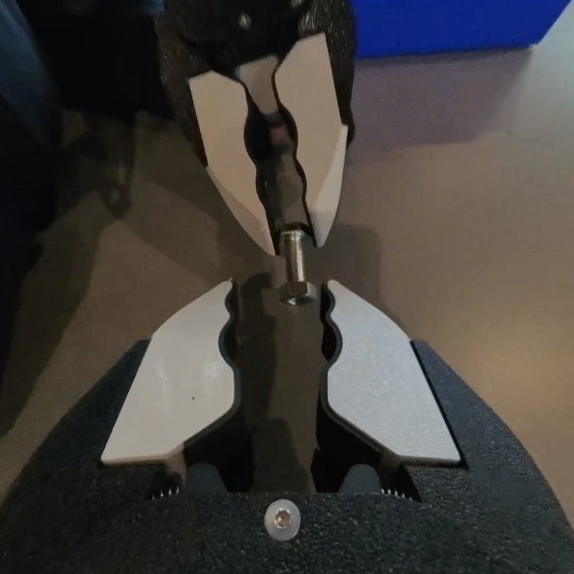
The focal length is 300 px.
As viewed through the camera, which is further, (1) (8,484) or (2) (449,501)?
(1) (8,484)

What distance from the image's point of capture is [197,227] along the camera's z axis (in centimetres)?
20.7

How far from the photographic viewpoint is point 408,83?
29.0 centimetres

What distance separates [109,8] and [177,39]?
11.6cm

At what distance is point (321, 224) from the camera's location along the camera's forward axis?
0.156m

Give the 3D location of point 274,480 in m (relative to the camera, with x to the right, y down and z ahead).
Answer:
(-0.006, 0.092, 0.137)

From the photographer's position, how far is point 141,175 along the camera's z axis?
22.8 cm

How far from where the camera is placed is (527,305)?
18.6 centimetres

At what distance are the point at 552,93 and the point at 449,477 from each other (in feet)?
1.215

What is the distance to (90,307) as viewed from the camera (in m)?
0.176

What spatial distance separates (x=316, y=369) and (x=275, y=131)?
0.158 meters

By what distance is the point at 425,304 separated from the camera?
18.4 centimetres

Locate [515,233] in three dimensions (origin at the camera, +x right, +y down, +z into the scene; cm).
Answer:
(15.4, -3.5, 21.2)

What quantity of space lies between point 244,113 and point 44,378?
171 mm

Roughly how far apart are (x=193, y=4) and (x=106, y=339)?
0.169 m

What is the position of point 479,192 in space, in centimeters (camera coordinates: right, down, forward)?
(13.9, -6.7, 22.9)

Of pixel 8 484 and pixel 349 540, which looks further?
pixel 8 484

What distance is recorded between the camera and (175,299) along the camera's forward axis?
0.593 feet

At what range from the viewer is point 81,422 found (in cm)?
6.5

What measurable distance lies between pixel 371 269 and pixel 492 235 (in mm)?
90
